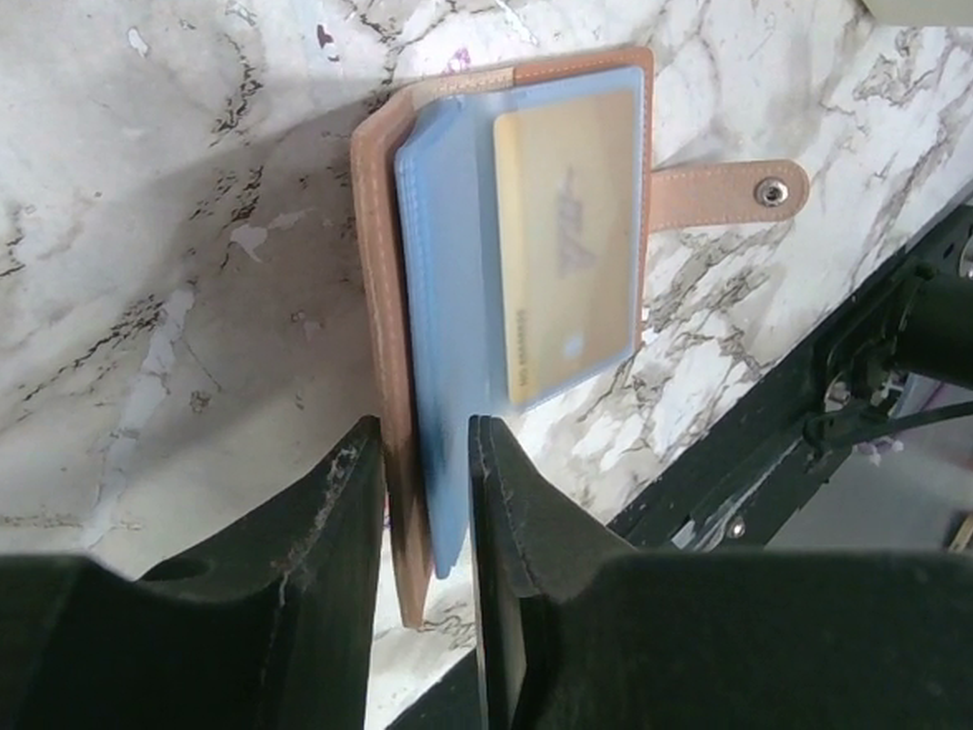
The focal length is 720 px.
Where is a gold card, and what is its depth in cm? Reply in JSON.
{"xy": [565, 143], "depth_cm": 19.3}
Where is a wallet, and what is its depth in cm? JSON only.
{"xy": [725, 192], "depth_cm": 24.5}
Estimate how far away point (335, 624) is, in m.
0.090
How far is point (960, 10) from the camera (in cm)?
27.5
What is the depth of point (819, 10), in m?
0.283
